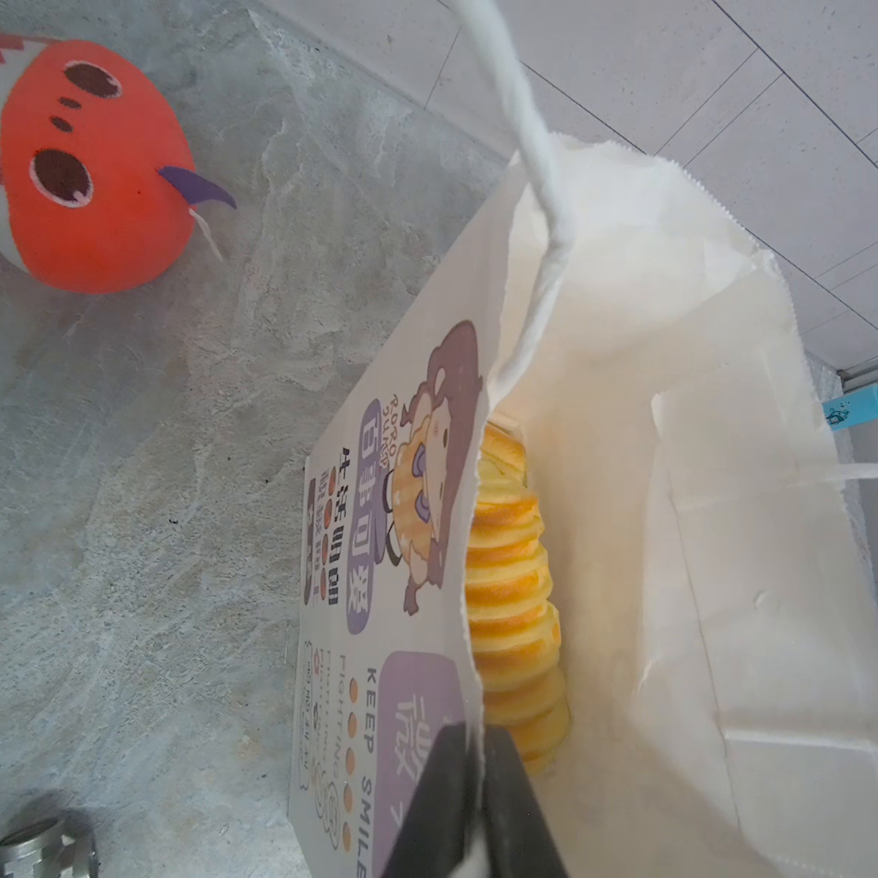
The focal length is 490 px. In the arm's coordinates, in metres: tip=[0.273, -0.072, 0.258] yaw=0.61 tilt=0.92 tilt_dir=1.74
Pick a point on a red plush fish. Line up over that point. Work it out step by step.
Red plush fish: at (34, 129)
Going straight down, the gripper lands at: (404, 724)
Error right in the image ≈ -0.143 m
Error up in the image ≈ 0.230 m
Image right, in the arm's axes = (cos(yaw), sin(yaw)) = (cos(0.61), sin(0.61)) = (0.820, 0.573)
Image up, in the arm's axes = (-sin(yaw), cos(yaw)) = (-0.573, 0.820)
Move = error right × image right + error up × image up = -0.143 × (0.820, 0.573) + 0.230 × (-0.573, 0.820) = (-0.249, 0.107) m
New position = tip + move = (0.273, -0.072) + (-0.249, 0.107) = (0.024, 0.035) m
Length of the move = √((-0.249)² + 0.107²) = 0.271 m
Lined up before the move (within 0.02 m)? 0.271 ≥ 0.02, so no
